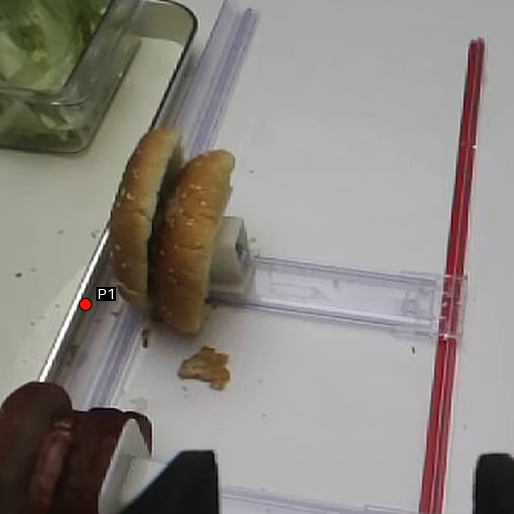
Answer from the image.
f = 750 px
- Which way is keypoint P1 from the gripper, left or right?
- Left.
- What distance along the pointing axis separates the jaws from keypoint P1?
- ~261 millimetres.
